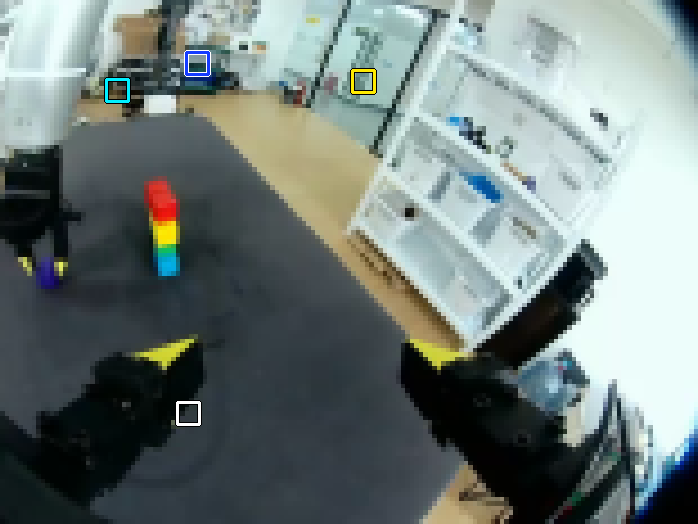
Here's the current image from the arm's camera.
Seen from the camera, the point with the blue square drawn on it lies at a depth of 8.7 feet.
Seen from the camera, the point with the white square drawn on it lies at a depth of 0.8 feet.
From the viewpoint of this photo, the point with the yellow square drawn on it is 10.2 feet away.
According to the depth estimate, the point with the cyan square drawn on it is 6.6 feet from the camera.
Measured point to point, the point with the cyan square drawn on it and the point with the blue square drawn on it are 4.0 feet apart.
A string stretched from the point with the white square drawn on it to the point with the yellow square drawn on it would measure 12.7 feet.
